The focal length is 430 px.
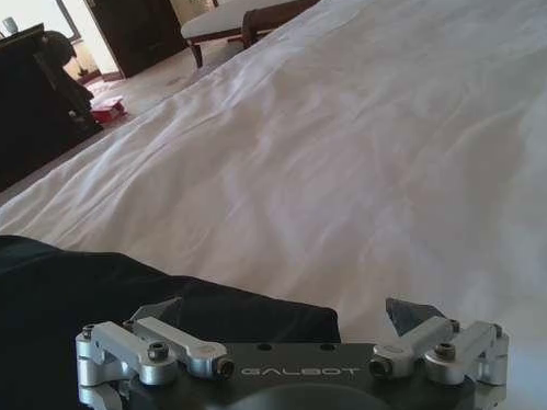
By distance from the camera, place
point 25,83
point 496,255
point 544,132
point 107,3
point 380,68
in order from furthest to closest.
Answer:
point 107,3
point 25,83
point 380,68
point 544,132
point 496,255

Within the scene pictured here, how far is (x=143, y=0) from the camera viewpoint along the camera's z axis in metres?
4.630

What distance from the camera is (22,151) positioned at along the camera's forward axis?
301.9 centimetres

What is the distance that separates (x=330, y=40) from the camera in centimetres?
72.7

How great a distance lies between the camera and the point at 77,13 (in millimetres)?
4498

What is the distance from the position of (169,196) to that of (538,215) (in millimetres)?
332

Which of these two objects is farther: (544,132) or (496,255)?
(544,132)

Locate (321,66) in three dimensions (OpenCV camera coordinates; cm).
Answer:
(7.1, -20.5, 63.7)

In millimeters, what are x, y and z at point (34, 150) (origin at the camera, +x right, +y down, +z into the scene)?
(-1753, -398, 3098)

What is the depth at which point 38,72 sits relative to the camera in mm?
3070

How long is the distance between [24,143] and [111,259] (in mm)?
3191

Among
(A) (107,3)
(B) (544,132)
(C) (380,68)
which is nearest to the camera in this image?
(B) (544,132)

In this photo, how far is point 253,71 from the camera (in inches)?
29.55

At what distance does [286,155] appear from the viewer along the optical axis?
1.471 feet

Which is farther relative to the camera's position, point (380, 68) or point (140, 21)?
point (140, 21)

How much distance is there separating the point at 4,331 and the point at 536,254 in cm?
35.7

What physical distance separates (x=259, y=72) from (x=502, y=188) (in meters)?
0.495

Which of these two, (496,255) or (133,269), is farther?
(133,269)

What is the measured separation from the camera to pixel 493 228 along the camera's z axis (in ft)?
0.920

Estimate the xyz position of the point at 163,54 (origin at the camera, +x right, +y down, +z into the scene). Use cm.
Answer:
(-125.5, -172.5, 488.6)

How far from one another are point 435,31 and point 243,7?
3.082 m

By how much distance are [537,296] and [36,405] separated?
29.8 centimetres

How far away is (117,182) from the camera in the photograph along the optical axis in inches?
20.49
